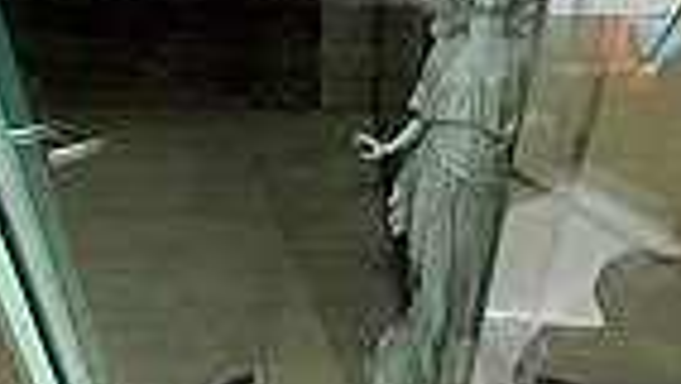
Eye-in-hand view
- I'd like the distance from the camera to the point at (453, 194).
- About 102.6 cm.
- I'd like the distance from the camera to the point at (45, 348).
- About 104.2 cm.
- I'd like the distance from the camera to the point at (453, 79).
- About 94.0 cm.
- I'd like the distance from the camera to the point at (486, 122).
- About 93.1 cm.
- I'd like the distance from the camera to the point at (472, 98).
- About 93.1 cm.
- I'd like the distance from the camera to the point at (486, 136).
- About 94.5 cm.
